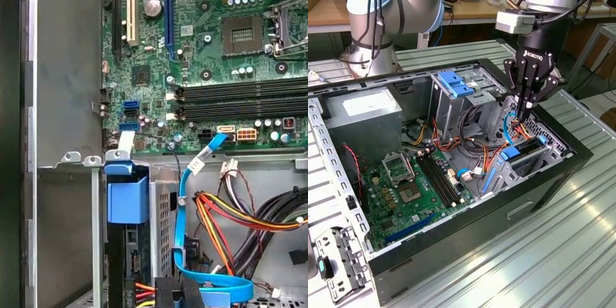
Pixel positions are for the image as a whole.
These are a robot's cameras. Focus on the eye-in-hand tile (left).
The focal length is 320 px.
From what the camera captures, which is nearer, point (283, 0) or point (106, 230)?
point (106, 230)

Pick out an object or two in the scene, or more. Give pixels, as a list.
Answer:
- looping light-blue cable [209,281]

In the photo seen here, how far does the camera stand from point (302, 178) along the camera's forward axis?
0.316 meters

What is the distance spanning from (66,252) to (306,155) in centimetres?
24.7

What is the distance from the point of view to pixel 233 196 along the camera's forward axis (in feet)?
0.999

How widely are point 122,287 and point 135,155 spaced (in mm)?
173

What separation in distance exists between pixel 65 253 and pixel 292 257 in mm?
222

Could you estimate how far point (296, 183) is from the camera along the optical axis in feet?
1.040

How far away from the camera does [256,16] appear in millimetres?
327

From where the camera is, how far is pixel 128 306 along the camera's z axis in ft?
0.645

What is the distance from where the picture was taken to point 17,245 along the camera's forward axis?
0.206 meters

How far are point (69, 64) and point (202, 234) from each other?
219 mm

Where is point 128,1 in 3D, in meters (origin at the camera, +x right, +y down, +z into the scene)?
(-0.028, -0.166, 0.355)

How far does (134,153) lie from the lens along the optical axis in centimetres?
35.4

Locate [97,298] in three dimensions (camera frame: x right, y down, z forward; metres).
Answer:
(-0.038, 0.097, 0.208)

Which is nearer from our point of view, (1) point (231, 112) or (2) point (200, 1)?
(1) point (231, 112)

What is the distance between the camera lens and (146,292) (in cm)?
19.6

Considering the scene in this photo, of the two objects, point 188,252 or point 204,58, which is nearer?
point 188,252
